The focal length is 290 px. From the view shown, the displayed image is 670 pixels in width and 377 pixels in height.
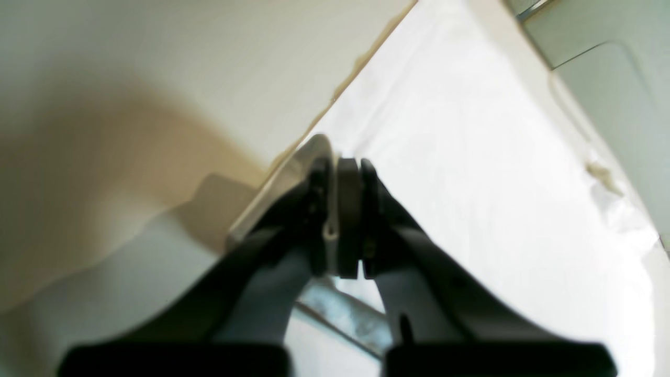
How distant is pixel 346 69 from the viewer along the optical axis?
0.213 meters

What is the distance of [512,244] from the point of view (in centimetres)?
26.5

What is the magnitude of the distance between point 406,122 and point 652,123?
1.730 feet

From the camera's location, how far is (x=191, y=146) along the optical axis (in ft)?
0.471

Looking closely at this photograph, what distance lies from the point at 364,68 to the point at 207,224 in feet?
0.541

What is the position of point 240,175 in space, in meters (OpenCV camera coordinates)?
(-0.053, -0.008, 0.151)

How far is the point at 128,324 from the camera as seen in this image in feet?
0.363

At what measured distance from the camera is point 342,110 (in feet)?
0.654

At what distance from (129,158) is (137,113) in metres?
0.024

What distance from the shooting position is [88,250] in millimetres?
112

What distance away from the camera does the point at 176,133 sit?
142 millimetres

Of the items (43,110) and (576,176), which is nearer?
(43,110)

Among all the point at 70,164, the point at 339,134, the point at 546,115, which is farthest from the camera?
the point at 546,115

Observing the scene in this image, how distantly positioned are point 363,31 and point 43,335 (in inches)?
10.37

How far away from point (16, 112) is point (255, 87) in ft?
0.344

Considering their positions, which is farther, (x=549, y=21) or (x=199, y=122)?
(x=549, y=21)

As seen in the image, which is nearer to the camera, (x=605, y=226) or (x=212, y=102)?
(x=212, y=102)

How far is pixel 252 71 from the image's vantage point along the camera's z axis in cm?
17.3

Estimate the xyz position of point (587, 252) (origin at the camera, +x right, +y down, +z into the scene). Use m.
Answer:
(0.307, 0.076, 0.350)

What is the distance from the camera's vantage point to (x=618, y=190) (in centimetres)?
44.2

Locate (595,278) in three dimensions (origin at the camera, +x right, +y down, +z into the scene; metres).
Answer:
(0.312, 0.107, 0.343)

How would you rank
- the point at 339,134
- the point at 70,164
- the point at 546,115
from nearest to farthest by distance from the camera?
the point at 70,164 → the point at 339,134 → the point at 546,115

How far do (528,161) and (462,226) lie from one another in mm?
160
